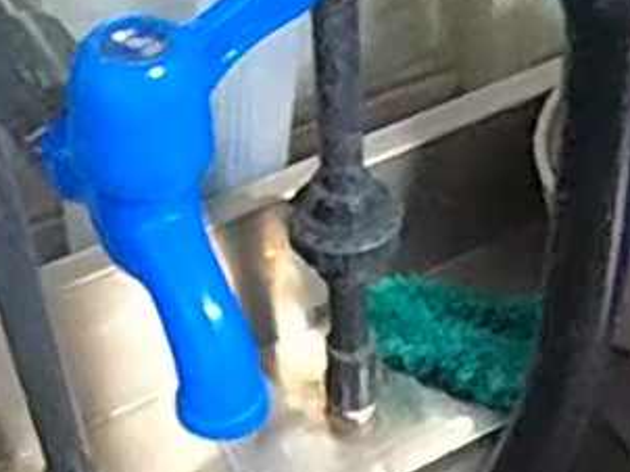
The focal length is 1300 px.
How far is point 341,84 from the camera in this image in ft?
1.744

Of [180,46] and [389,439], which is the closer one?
[180,46]

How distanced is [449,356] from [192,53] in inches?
17.00

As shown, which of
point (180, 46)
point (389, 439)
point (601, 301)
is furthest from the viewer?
point (389, 439)

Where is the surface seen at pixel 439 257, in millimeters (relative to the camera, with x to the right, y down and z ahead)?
(69, 12, 720)

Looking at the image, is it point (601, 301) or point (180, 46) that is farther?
point (601, 301)

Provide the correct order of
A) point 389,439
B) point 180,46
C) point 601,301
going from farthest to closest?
point 389,439, point 601,301, point 180,46

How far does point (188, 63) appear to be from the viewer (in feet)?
0.853

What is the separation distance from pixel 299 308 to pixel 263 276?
0.092 feet

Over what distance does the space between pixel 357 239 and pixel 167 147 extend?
31.9 cm

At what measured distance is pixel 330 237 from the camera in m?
0.577

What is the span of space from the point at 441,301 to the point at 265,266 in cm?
10.0

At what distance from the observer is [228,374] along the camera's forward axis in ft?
0.900

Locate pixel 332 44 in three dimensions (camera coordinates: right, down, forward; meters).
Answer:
(0.007, -0.077, 0.520)

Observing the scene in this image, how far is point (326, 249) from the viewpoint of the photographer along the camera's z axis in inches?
22.80

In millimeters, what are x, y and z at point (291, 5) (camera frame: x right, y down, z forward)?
(-5, -50, 278)

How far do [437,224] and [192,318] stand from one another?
1.498ft

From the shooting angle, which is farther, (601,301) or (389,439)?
(389,439)

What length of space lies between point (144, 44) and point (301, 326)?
486 millimetres

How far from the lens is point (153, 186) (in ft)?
0.871

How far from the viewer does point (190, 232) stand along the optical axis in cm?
27.5

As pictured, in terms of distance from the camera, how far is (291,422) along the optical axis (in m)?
0.696

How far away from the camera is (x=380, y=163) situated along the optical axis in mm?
686
